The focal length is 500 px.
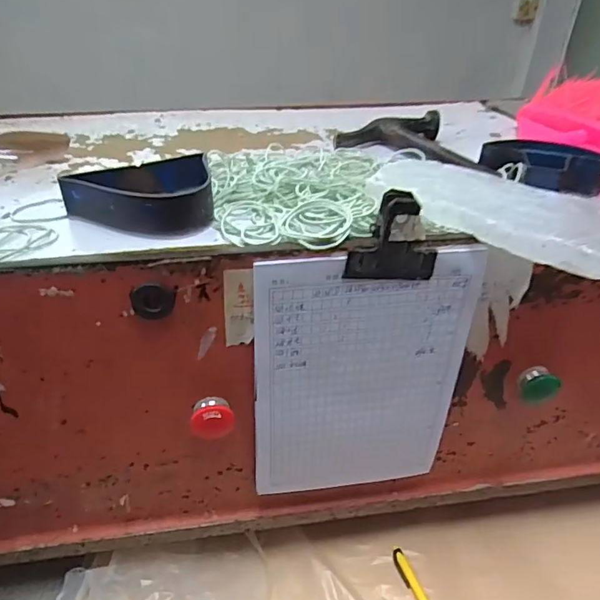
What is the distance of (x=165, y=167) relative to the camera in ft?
1.501

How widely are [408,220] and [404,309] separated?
81mm

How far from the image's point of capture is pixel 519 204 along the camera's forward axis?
417mm

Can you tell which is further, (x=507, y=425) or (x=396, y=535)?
(x=396, y=535)

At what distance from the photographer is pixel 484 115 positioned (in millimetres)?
786

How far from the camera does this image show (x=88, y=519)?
1.628 feet

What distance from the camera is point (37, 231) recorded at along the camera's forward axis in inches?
15.99

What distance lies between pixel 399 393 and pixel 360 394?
40 millimetres

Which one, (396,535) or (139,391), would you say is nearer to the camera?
(139,391)

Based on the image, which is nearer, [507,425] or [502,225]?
[502,225]

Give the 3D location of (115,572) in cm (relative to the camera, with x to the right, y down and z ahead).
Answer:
(-20.7, 30.6, 52.9)

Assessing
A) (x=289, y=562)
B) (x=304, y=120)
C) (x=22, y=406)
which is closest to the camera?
(x=22, y=406)

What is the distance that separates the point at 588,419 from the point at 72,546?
0.585 meters

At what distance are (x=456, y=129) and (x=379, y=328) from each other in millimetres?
420

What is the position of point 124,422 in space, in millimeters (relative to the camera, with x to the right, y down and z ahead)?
(-162, 114, 445)

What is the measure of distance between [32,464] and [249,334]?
0.820ft

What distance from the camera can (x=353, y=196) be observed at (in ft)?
1.445

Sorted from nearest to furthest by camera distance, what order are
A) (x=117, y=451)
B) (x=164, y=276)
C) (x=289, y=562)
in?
(x=164, y=276)
(x=117, y=451)
(x=289, y=562)

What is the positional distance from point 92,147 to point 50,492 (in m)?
0.406

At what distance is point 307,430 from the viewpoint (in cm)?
47.1

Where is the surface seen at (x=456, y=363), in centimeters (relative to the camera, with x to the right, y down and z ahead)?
(14.5, 5.9, 46.5)

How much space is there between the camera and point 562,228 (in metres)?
0.379

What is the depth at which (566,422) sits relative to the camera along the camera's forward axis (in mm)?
568
